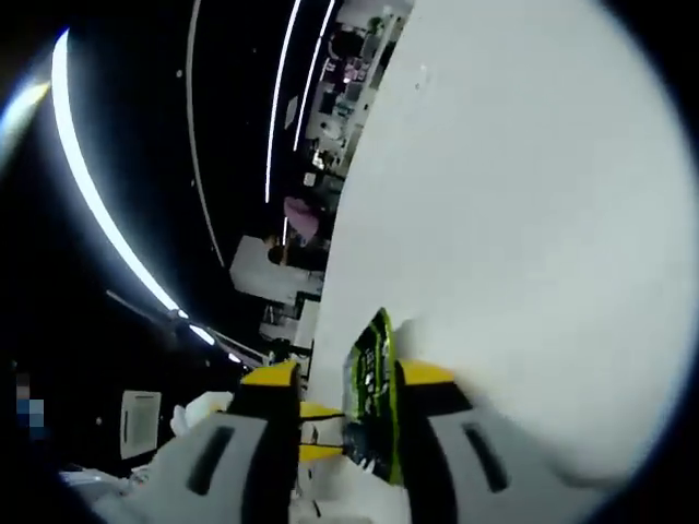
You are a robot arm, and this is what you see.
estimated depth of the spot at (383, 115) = 40.7 centimeters
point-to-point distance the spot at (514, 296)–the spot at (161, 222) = 332.4 centimeters
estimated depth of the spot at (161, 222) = 222.1 centimeters
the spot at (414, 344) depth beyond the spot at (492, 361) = 6.0 centimeters
